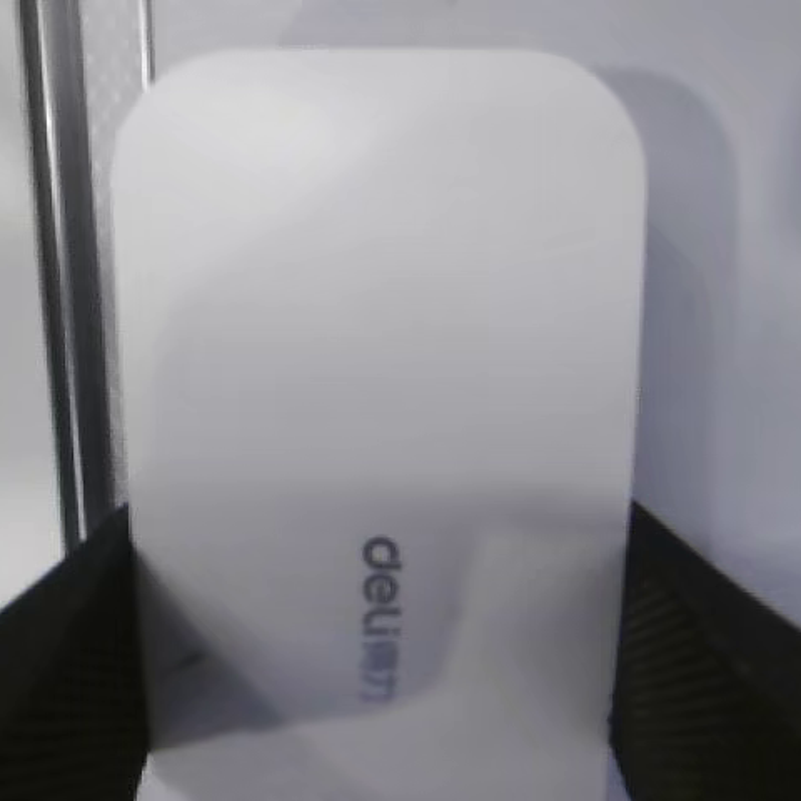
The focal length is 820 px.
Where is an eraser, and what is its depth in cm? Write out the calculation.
Location: (379, 369)
Edge pixels: (124, 424), (634, 424)
Apparent size = 634 - 124 = 510 px
Physical size ≈ 5.9 cm
Depth = focal length × physical size / apparent size = 820 × 5.9 / 510 = 9.5 cm
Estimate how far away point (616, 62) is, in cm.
13.1
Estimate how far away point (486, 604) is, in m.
0.10
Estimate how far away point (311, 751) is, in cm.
10.4
